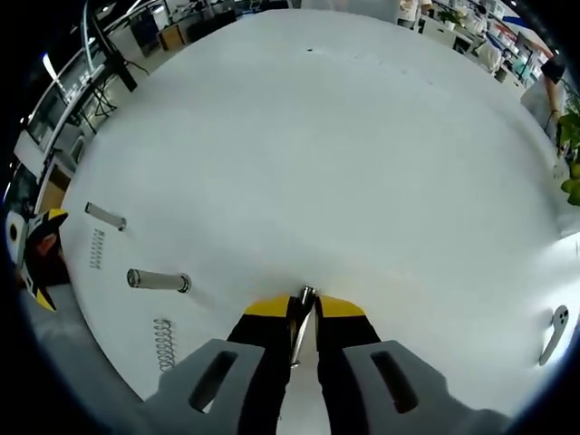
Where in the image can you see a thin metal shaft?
(299,329)
